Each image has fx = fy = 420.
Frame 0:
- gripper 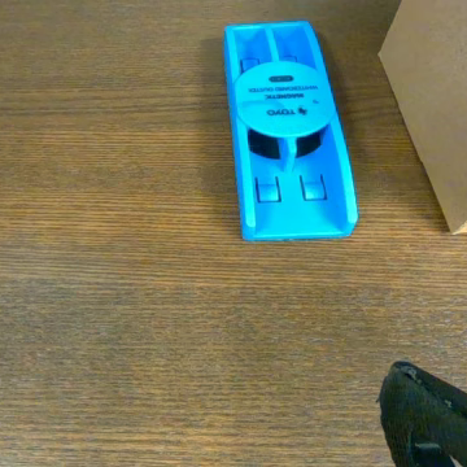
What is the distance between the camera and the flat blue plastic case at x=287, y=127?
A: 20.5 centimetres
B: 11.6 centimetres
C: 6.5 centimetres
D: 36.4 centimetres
A: 20.5 centimetres
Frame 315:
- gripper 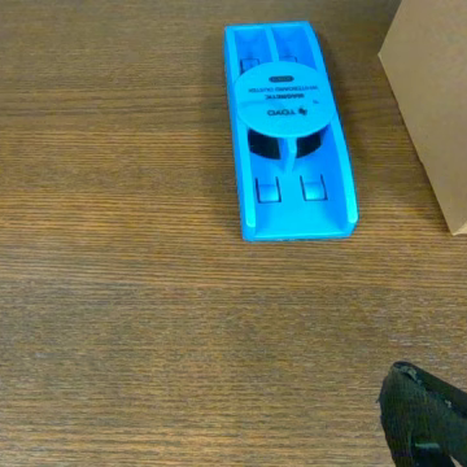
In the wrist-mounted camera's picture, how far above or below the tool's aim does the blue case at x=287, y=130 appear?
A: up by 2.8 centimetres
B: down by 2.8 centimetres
A: up by 2.8 centimetres
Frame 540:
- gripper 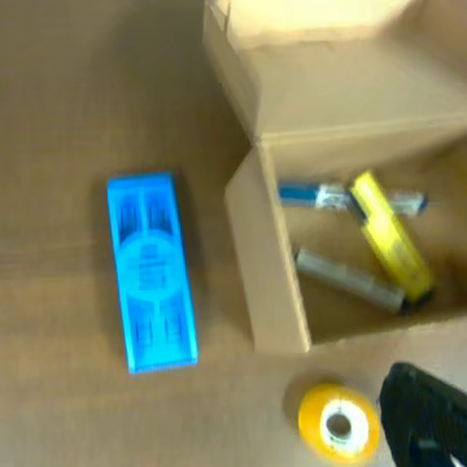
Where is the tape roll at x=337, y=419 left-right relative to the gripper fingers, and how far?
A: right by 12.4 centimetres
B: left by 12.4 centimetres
A: right by 12.4 centimetres
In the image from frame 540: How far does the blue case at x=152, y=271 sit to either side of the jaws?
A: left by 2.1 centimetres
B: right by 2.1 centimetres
A: left by 2.1 centimetres
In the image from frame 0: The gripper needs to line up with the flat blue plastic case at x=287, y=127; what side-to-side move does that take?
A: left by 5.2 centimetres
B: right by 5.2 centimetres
B: right by 5.2 centimetres
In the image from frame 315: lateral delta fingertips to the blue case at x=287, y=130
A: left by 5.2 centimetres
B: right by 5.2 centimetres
B: right by 5.2 centimetres
